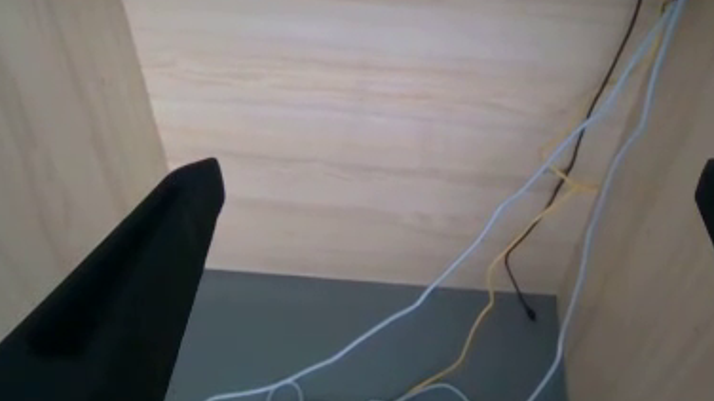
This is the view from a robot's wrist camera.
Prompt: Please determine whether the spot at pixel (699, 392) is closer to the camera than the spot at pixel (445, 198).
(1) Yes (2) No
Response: (1)

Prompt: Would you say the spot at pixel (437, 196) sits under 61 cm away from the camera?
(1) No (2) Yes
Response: (1)

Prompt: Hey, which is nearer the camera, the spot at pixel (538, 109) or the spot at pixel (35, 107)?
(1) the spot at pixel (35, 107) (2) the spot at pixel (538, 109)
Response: (1)

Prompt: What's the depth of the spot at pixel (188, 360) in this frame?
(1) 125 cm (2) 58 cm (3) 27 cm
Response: (1)

